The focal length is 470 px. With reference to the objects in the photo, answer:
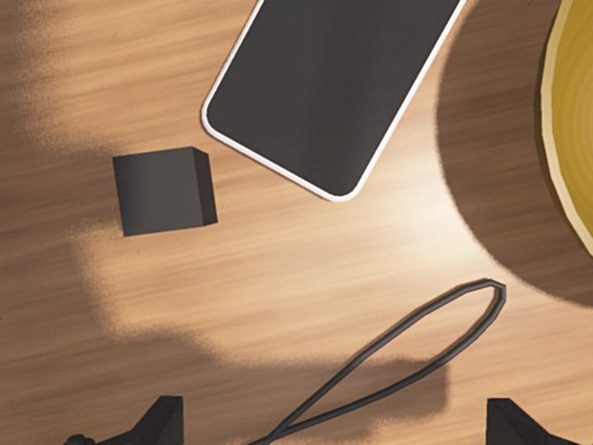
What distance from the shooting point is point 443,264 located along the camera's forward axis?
7.95 inches

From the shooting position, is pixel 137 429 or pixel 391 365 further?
pixel 391 365

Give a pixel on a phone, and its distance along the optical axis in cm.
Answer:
(324, 84), 19.1 cm

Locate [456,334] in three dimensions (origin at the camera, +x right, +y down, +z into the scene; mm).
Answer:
(69, 48, 203)

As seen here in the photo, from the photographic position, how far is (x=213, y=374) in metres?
0.206

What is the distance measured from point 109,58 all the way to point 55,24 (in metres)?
0.027

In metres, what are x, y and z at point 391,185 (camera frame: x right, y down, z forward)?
(0.041, -0.016, 0.201)

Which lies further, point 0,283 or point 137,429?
point 0,283

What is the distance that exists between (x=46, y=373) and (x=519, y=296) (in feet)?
0.686

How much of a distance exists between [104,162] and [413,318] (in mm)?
148

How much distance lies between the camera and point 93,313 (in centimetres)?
20.5

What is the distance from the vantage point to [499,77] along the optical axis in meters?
0.198

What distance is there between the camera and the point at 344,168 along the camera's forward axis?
0.631 feet

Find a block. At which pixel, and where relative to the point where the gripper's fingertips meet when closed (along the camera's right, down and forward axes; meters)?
(164, 191), offset (-0.061, -0.079, 0.011)

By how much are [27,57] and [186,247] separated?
0.106 m

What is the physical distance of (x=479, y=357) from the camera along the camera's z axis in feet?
0.669

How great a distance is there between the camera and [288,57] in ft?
0.625

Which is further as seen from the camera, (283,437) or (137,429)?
(283,437)

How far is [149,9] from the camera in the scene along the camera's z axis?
0.651 feet
